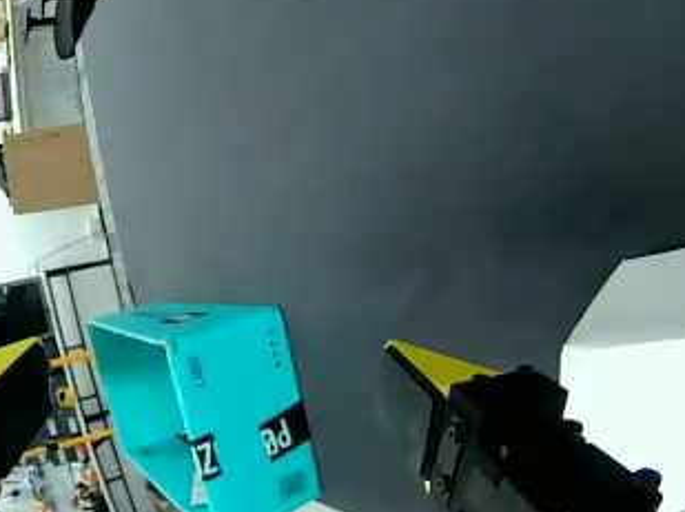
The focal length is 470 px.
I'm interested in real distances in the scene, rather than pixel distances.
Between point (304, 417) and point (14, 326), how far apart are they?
2119 millimetres

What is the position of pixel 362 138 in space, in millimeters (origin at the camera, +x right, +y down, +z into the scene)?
(20, -106, 424)

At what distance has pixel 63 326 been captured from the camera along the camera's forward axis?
2.886m

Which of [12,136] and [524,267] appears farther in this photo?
[12,136]

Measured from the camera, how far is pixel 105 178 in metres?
0.983

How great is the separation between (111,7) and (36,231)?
254.8 centimetres

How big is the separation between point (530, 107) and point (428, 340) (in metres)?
0.219

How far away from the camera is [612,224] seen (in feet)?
0.931

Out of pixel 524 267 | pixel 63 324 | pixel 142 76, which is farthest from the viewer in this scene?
pixel 63 324

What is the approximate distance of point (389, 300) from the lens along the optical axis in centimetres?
44.8

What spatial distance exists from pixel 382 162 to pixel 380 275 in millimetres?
106

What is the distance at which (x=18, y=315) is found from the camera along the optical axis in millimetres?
2233

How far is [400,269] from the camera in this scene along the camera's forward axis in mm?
430

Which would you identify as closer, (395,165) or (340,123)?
(395,165)

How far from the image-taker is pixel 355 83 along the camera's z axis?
0.411 m

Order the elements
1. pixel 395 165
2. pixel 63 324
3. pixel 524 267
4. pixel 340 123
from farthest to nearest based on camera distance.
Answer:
pixel 63 324 > pixel 340 123 > pixel 395 165 > pixel 524 267

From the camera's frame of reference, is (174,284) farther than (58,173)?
No

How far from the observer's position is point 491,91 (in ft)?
1.058

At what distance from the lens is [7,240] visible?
8.380ft

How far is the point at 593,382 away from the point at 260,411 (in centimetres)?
43.6

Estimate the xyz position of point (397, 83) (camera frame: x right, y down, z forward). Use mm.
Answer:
(52, -143, 378)

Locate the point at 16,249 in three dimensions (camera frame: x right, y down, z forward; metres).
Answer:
(-2.156, 0.029, 2.600)

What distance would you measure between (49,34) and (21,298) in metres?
2.022
